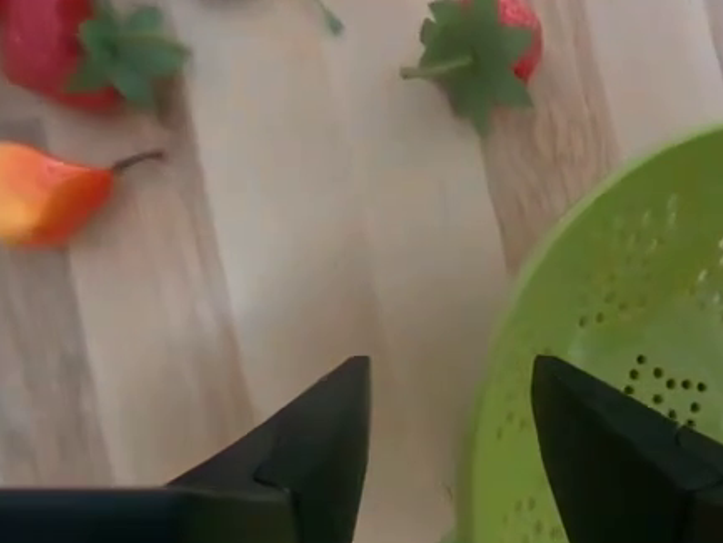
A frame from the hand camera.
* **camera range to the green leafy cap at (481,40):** 5.8 in.
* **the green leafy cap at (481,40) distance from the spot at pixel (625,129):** 2.5 in.
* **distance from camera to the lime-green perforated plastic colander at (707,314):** 6.1 in.
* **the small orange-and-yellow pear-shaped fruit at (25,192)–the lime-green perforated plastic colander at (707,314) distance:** 7.6 in.
